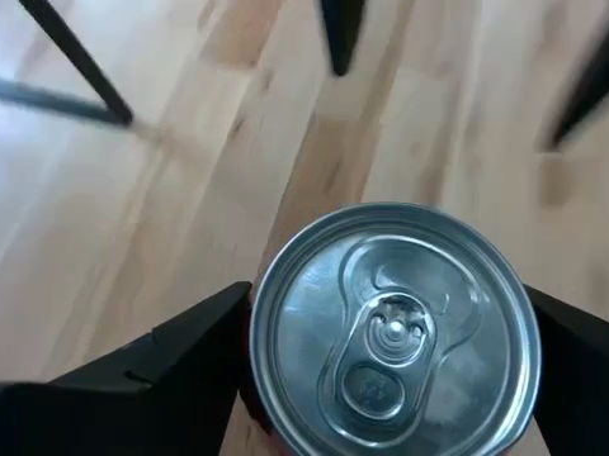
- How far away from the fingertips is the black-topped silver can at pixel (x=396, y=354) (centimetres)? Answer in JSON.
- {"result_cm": 3.0}
